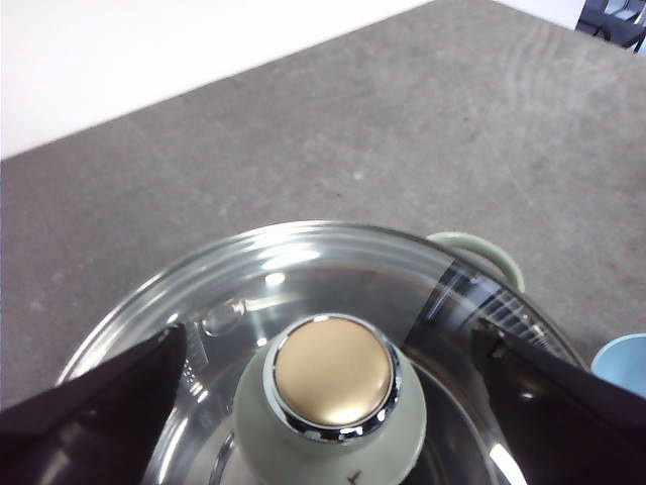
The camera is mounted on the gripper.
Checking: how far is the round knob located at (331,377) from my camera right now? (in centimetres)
15.4 centimetres from the camera.
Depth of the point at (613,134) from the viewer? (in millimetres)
Roughly 572 millimetres.
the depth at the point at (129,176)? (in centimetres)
Roughly 51.0 centimetres from the viewpoint.
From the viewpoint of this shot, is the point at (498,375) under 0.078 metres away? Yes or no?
no
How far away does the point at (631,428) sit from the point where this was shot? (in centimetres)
Somewhere near 7.5 centimetres.
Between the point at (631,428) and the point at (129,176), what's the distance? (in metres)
About 0.524 metres.
